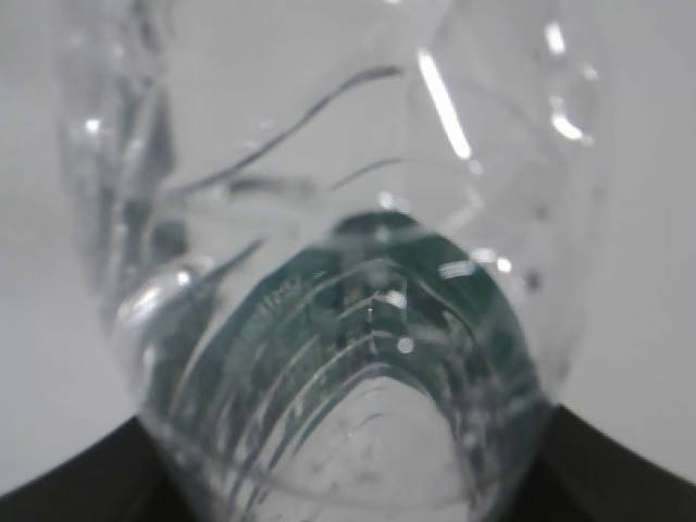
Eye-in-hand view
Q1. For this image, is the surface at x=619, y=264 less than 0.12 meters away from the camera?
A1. No

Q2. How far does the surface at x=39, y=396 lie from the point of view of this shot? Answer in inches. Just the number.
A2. 11.1

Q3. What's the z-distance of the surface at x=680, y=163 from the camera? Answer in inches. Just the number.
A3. 10.5

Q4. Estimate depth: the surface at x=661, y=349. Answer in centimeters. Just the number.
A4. 26.2

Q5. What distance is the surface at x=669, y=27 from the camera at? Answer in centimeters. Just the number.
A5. 27.3

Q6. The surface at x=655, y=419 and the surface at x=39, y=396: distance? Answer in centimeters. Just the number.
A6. 31.0

